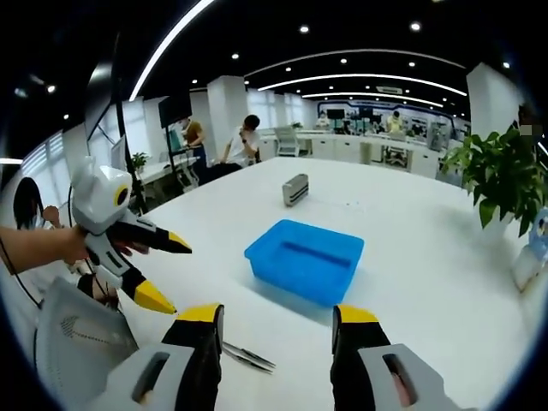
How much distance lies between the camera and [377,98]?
4148 mm

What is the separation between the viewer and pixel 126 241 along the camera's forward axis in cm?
18.6

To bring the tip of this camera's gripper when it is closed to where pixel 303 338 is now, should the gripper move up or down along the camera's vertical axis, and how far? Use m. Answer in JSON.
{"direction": "down", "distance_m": 0.093}

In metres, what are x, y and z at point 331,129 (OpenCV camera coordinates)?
(1.639, -2.628, 4.729)

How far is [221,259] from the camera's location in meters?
0.351

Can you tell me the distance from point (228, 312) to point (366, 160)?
120.65 inches

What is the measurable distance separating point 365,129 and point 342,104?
1.550 meters

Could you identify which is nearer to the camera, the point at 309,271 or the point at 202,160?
the point at 309,271

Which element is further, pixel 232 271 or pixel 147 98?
pixel 147 98

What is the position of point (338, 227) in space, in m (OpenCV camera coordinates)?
(0.146, 0.021, 0.407)

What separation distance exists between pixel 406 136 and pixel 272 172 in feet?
13.686

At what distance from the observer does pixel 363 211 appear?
0.462m

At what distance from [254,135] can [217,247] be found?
1.990 metres

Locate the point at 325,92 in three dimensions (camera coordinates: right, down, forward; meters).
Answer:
(1.673, -4.288, 4.881)

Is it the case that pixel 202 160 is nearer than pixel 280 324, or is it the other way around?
pixel 280 324

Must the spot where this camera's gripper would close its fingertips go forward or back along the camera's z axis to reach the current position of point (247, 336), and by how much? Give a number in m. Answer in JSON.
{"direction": "forward", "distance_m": 0.078}

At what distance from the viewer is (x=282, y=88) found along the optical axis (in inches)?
199.54

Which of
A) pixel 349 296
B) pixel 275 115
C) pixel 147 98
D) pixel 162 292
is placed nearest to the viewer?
pixel 349 296

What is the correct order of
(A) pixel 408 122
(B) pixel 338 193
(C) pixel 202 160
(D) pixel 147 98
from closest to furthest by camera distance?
(B) pixel 338 193
(C) pixel 202 160
(D) pixel 147 98
(A) pixel 408 122

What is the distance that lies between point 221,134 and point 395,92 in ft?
16.332

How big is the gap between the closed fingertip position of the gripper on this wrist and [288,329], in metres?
0.122

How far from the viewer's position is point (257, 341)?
196 millimetres

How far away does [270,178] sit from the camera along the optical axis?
2.582 ft

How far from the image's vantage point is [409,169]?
1917mm

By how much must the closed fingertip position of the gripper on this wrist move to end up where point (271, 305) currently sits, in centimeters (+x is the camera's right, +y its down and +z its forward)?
(-1.1, 6.8, 12.3)

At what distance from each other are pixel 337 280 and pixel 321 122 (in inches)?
221.74

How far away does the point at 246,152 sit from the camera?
6.793 feet
